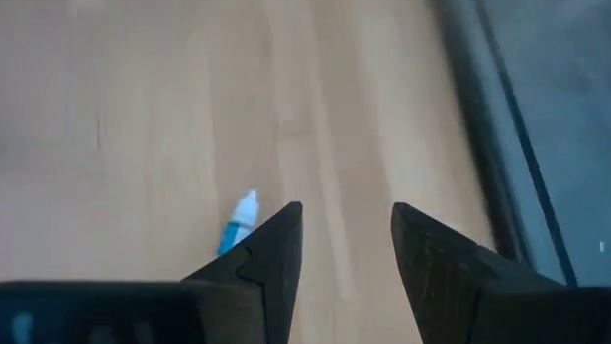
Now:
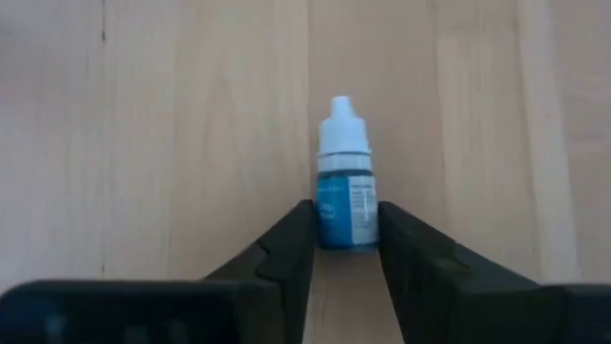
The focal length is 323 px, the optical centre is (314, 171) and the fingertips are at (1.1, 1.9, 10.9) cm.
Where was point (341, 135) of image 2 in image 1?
[247, 208]
